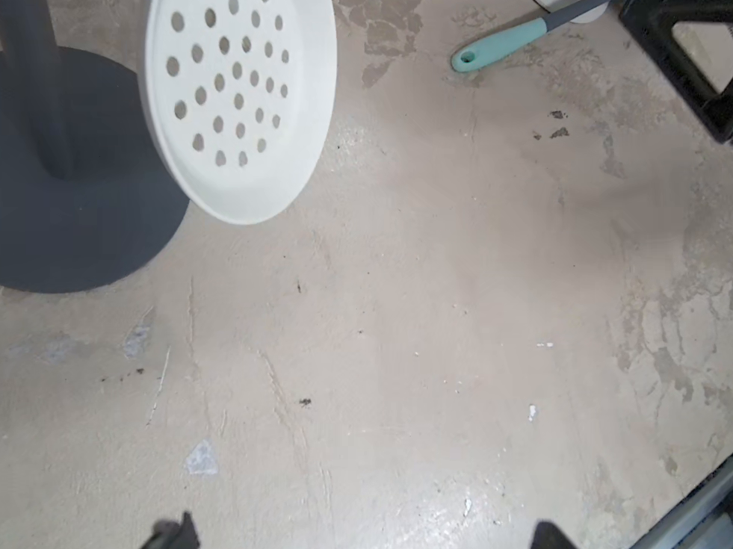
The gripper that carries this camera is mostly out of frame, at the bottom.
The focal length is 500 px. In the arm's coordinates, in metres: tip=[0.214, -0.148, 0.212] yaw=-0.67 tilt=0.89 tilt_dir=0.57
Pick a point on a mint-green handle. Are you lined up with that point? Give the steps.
Mint-green handle: pixel (500, 43)
Where the gripper would land if lowered straight down: (222, 488)
Offset right in the picture ≈ 0.193 m
Offset up in the picture ≈ 0.318 m
Picture right, in the arm's axes = (cos(yaw), sin(yaw)) = (cos(-0.67), sin(-0.67)) = (0.784, -0.621)
Picture up, in the arm's axes = (-sin(yaw), cos(yaw)) = (0.621, 0.784)
Move = offset right * picture right + offset up * picture up = 0.193 * (0.784, -0.621) + 0.318 * (0.621, 0.784) = (0.349, 0.129) m
Target = tip + move = (0.214, -0.148) + (0.349, 0.129) = (0.563, -0.019) m
Length of the move = sqrt(0.349^2 + 0.129^2) = 0.372 m
Lined up (within 0.02 m)? 0.372 >= 0.02, so no
